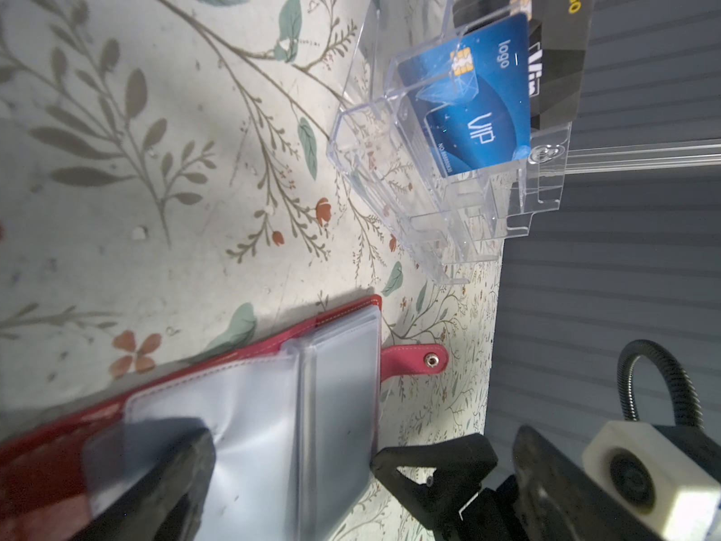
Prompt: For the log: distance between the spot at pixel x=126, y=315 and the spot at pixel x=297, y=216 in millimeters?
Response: 68 millimetres

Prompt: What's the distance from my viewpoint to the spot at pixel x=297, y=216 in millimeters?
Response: 129 millimetres

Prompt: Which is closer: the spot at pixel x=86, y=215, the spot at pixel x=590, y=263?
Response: the spot at pixel x=86, y=215

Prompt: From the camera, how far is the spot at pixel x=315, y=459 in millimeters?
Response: 133 millimetres

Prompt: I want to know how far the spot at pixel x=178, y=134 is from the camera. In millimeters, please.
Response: 86 millimetres

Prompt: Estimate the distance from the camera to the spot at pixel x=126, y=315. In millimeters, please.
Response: 79 millimetres

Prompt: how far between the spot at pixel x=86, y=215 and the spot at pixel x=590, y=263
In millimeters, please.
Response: 823 millimetres

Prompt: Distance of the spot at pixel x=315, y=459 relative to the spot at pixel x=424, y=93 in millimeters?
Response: 167 millimetres

